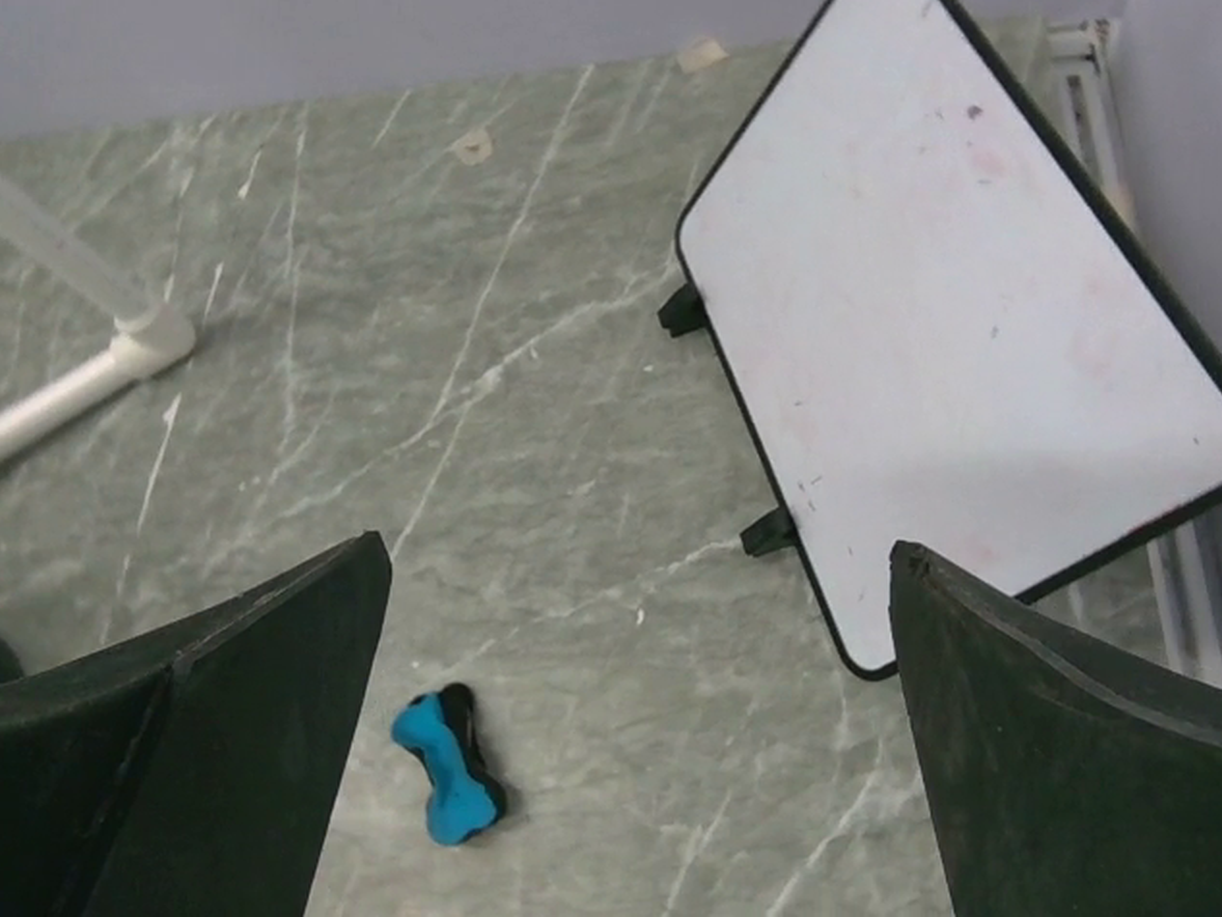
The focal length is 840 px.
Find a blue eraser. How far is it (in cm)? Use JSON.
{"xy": [433, 728], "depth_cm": 42.4}
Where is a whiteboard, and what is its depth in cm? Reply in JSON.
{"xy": [997, 404], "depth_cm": 33.8}
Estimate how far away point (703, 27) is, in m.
0.614
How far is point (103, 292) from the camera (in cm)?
52.5
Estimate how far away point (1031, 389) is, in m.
0.325
